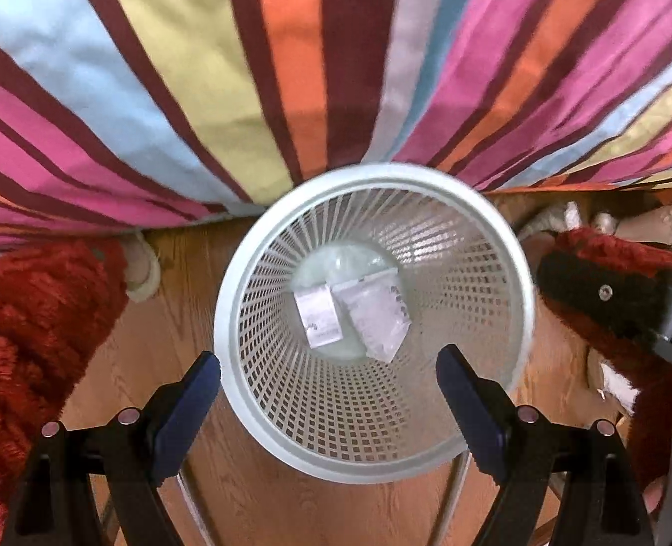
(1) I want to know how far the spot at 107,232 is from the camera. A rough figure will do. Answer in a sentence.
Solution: I'd say 207 mm.
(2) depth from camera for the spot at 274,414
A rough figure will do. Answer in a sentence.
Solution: I'd estimate 220 mm.
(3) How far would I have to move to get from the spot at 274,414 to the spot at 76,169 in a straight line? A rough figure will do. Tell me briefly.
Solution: About 214 mm, straight-line.
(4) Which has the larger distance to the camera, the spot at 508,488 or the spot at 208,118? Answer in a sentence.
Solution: The spot at 208,118 is deeper.
